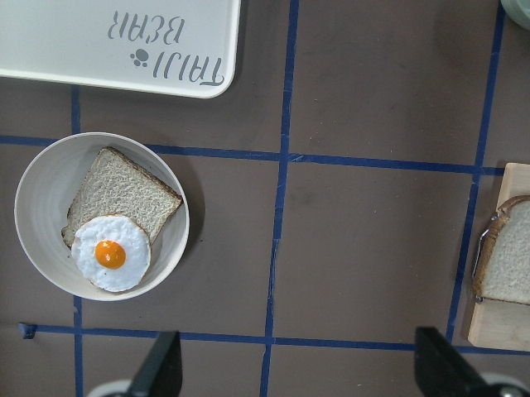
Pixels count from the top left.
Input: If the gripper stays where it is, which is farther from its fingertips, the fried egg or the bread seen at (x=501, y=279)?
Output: bread
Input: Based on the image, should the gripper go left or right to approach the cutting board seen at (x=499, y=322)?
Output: right
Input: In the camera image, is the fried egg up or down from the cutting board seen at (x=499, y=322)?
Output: up
